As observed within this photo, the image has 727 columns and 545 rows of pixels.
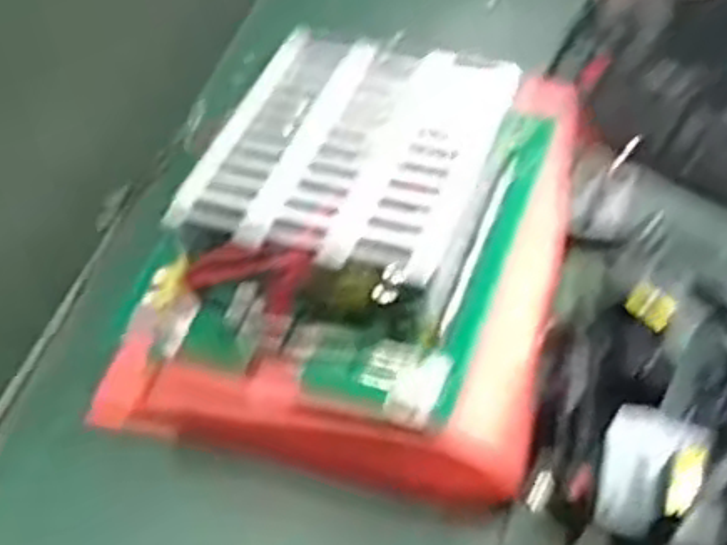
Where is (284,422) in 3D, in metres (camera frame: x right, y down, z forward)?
(-0.039, 0.074, 0.472)

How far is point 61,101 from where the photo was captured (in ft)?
3.067

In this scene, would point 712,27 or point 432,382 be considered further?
point 712,27

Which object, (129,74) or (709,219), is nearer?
(709,219)

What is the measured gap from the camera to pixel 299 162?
50.2 cm

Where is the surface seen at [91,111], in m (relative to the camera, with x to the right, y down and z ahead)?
(-0.267, -0.157, 0.939)

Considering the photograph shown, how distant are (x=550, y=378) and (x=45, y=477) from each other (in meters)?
0.273

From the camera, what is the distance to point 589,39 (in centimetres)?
69.4

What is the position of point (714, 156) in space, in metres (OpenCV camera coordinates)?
(0.218, -0.071, 0.625)

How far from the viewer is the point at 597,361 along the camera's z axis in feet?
1.611

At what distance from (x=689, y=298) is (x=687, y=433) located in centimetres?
13.4

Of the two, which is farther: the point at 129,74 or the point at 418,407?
the point at 129,74

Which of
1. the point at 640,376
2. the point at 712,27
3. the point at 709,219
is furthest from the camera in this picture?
the point at 712,27

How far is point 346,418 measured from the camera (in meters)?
0.464

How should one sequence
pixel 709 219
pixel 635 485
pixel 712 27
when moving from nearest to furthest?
pixel 635 485
pixel 709 219
pixel 712 27

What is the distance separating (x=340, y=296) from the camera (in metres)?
0.484

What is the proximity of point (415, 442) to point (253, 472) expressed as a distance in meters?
0.106

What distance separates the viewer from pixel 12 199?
913 millimetres

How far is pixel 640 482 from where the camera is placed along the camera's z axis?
1.422 feet

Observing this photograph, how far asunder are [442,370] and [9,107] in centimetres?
62.5

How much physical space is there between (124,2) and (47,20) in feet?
0.254

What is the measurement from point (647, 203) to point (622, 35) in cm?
13.2

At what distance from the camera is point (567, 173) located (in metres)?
0.594
